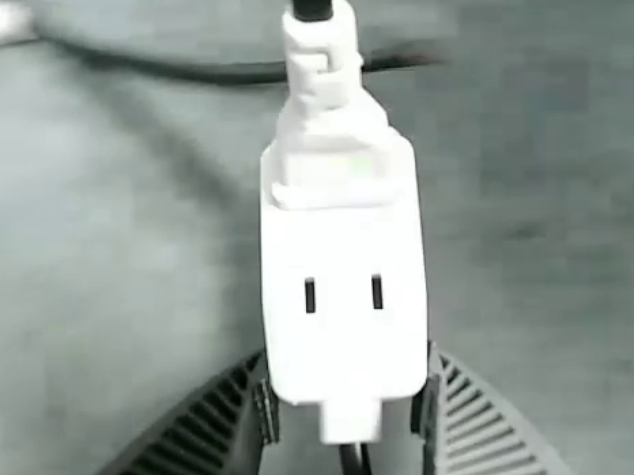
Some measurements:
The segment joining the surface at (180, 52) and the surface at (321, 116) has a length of 8.2 cm.
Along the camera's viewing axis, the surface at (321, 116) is 10.1 cm out.
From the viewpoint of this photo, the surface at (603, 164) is 13.2 cm away.
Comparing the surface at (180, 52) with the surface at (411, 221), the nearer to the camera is the surface at (411, 221).
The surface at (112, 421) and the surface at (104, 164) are 7.0 cm apart.
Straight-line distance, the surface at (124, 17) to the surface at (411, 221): 11.2 cm.
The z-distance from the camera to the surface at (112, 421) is 16.1 cm.
